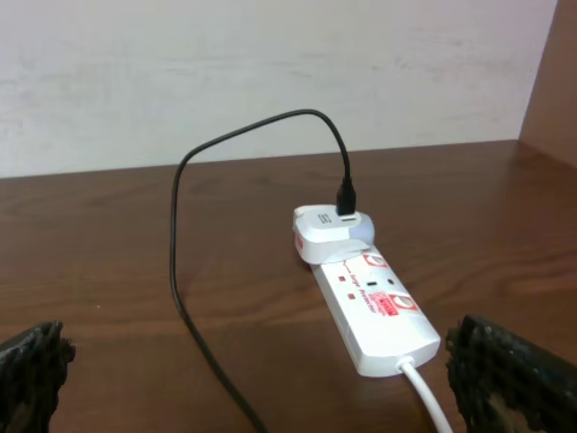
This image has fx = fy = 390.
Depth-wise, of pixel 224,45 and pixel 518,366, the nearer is pixel 518,366.
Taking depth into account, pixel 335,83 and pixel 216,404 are 19.1in apart.
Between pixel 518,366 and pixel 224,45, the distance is 21.4in.
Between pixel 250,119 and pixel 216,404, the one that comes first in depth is pixel 216,404.
